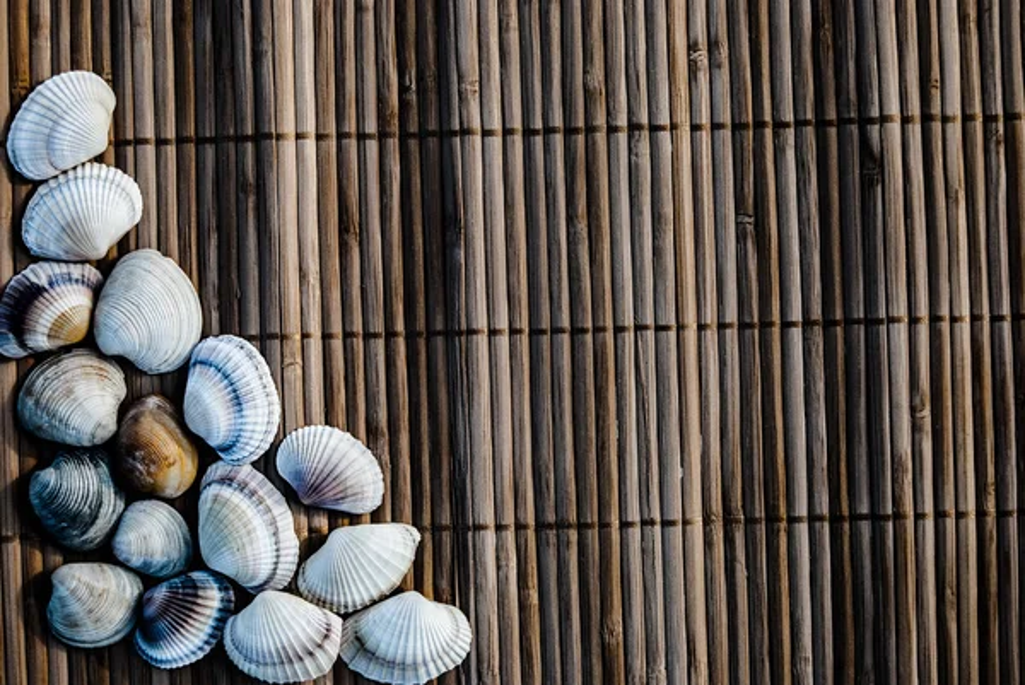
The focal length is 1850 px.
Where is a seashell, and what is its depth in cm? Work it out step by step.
Pixel: (246, 528)
Edge pixels: (216, 463), (275, 588)
Size in pixels = sqrt((275 - 216)^2 + (588 - 463)^2) = 138 px
Real size: about 3.2 cm
Depth = focal length * real size / size in pixels = 1850 * 3.2 / 138 = 42.9 cm
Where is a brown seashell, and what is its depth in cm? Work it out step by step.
Pixel: (156, 450)
Edge pixels: (142, 398), (168, 497)
Size in pixels = sqrt((168 - 142)^2 + (497 - 398)^2) = 102 px
Real size: about 2.4 cm
Depth = focal length * real size / size in pixels = 1850 * 2.4 / 102 = 43.5 cm
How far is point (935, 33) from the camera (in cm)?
43.8
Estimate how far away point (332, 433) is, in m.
0.43
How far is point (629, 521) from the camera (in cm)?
43.9
